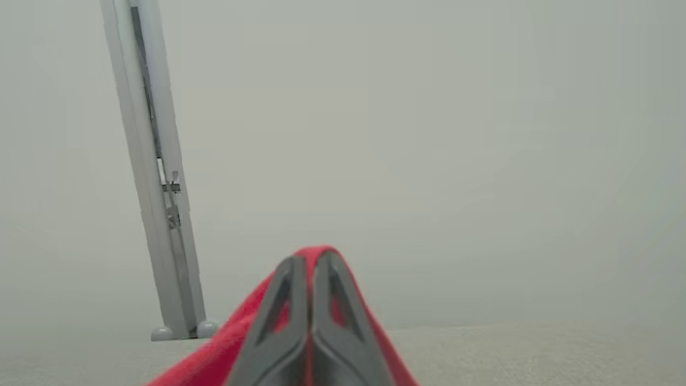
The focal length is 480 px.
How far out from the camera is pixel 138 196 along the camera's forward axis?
28.37 inches

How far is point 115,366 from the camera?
0.435 metres

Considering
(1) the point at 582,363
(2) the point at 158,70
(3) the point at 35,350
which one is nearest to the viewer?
(1) the point at 582,363

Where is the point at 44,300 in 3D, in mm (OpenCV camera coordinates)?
(-497, 178, 750)

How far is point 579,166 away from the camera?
0.730 meters

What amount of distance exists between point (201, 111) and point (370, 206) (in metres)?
0.288

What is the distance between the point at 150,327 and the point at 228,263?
17.5 cm

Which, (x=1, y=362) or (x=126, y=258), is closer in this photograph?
(x=1, y=362)

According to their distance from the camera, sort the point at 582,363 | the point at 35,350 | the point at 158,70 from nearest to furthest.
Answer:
the point at 582,363 < the point at 158,70 < the point at 35,350

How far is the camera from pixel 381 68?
27.40 inches

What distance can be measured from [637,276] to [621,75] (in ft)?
1.016

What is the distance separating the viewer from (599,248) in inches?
29.94

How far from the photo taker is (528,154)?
72.6cm

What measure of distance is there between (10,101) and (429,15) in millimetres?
614

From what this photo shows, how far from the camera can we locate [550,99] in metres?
0.708

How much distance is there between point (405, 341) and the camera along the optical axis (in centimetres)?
47.9

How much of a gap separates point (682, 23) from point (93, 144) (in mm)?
842

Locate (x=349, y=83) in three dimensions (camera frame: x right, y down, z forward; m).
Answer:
(0.008, -0.155, 0.700)

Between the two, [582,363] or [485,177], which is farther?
[485,177]

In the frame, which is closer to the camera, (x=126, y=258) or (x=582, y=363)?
(x=582, y=363)

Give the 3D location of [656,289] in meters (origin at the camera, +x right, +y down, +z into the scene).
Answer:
(0.491, 0.152, 0.777)

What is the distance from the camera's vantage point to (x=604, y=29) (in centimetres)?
68.7

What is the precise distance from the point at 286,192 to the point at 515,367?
0.422 meters
